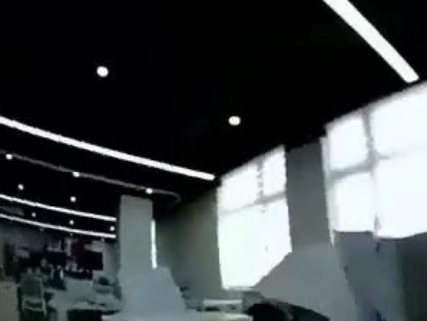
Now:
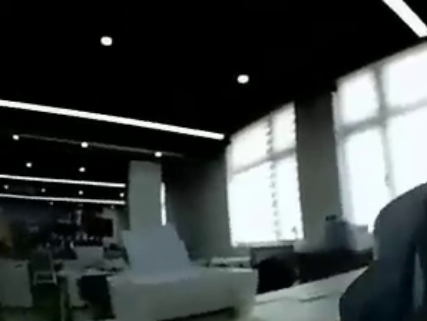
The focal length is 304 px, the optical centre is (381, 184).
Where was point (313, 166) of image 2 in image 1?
[303, 211]
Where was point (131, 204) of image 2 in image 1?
[121, 239]
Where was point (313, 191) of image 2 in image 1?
[303, 236]
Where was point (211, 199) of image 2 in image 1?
[201, 241]
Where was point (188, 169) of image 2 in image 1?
[179, 209]
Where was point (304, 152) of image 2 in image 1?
[294, 197]
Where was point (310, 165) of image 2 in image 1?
[300, 210]
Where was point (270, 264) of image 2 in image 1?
[262, 308]
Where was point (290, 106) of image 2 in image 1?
[280, 150]
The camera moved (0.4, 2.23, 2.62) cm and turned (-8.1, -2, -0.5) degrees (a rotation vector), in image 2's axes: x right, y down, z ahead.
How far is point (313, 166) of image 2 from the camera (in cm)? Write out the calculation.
Match in image 1: (303, 211)
Lens distortion: small
Corrected for the turn = (303, 211) rotated by (8.1, 2, 0.5) degrees = (314, 167)
Shift in x = 314 - 313 = 1 px, too small to triangulate
Depth by eye: about 350.1 cm
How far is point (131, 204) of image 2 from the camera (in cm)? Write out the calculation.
Match in image 1: (121, 239)
Lens distortion: too large to triangulate
Depth by eye: about 402.9 cm
